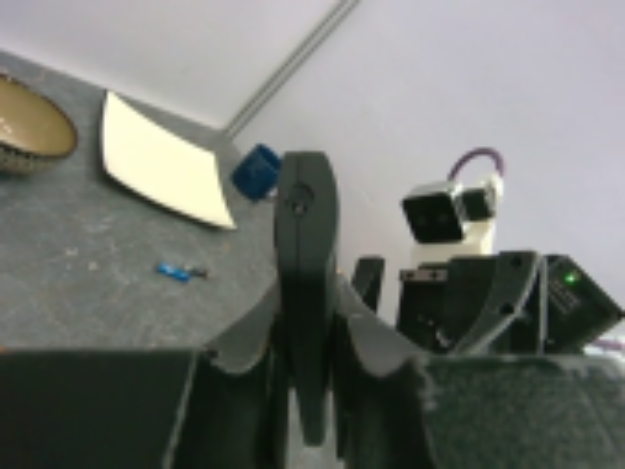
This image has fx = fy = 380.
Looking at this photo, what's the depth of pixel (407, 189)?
31.4 inches
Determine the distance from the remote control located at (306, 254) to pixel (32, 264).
14.3 inches
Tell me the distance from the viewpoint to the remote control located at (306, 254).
3.2 inches
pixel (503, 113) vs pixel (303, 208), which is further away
Pixel (503, 113)
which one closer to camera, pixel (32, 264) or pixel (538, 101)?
Pixel (32, 264)
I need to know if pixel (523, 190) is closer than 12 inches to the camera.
No
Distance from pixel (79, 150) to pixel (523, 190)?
28.6 inches
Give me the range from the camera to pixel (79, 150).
19.2 inches
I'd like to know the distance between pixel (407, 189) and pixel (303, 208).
29.3 inches
